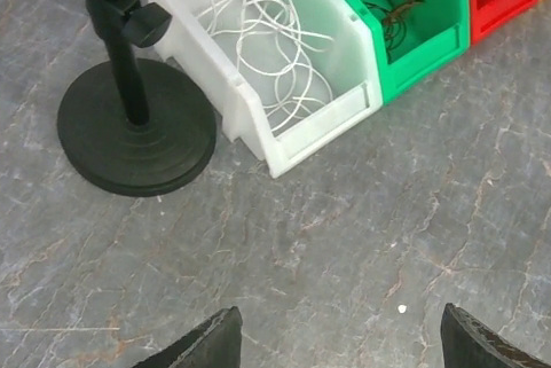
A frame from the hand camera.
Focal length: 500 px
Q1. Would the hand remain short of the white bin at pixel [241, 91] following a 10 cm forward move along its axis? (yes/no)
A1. yes

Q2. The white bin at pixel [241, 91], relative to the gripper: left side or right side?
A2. left

